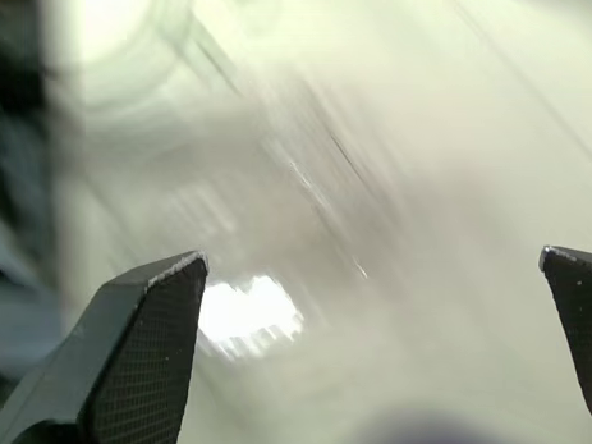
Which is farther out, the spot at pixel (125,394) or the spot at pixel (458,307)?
The spot at pixel (458,307)
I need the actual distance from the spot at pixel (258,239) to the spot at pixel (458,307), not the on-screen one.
0.144 m
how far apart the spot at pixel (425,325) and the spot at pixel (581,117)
0.224 m
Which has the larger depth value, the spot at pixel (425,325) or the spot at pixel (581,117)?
The spot at pixel (581,117)
